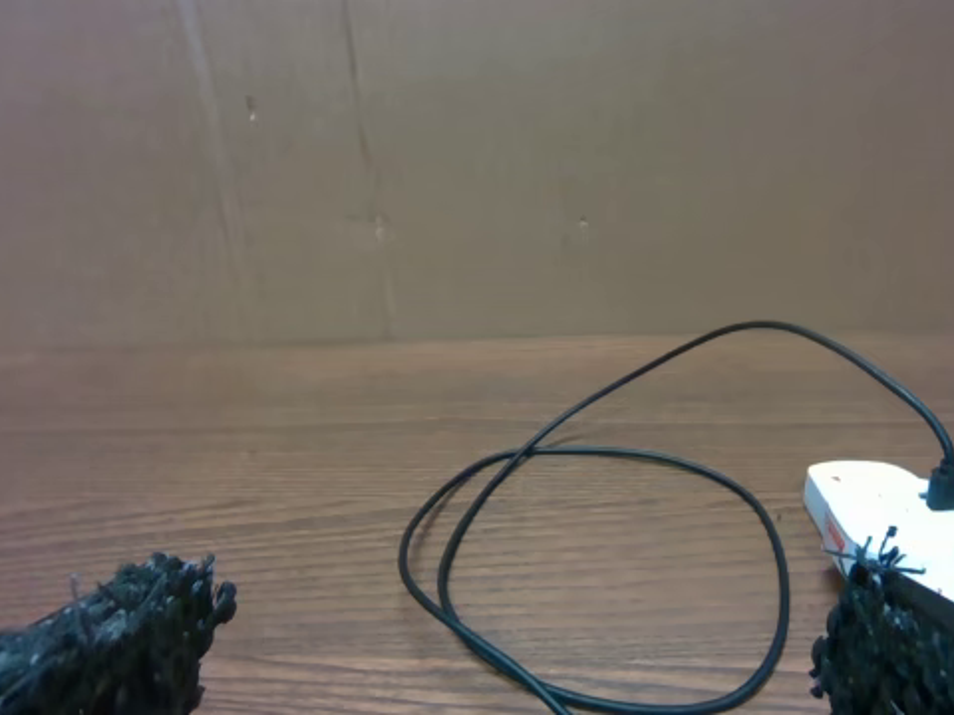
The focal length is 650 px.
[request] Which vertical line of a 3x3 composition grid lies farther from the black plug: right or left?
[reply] left
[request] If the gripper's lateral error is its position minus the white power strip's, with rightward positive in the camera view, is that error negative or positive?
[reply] negative
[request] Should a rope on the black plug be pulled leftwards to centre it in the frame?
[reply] yes
